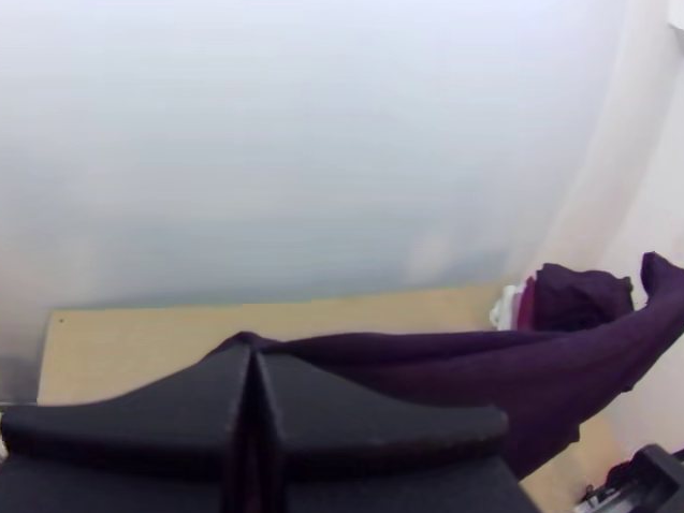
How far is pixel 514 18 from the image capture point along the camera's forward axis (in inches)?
24.27

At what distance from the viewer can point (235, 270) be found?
2.285 ft

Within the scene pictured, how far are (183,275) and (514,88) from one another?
2.724 ft

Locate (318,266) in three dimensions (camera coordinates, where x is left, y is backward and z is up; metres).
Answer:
(0.050, -0.786, -0.022)

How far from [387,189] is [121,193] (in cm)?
49.7

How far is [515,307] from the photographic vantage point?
0.835 metres

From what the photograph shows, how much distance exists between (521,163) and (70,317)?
110.9 cm

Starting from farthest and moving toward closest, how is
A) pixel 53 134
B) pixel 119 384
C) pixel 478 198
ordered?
pixel 478 198 → pixel 119 384 → pixel 53 134

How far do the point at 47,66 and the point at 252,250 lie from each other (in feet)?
1.588

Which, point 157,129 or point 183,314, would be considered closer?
point 157,129

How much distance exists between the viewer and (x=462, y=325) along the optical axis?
2.863ft

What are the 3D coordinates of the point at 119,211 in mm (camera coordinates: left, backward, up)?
(353, -515, 74)

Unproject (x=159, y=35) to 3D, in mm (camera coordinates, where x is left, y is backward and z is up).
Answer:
(228, -392, 304)

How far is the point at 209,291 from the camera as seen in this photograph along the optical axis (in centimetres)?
69.8

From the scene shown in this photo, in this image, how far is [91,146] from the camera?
434 millimetres

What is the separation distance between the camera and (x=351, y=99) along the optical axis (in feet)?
1.917

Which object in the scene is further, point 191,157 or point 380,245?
point 380,245

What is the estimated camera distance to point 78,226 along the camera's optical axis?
493mm

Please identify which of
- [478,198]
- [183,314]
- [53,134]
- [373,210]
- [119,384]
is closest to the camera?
[53,134]

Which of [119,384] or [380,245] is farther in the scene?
[380,245]

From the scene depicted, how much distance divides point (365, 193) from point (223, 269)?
312 millimetres

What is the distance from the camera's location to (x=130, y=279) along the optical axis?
1.964ft

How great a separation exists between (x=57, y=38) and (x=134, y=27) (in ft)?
0.364
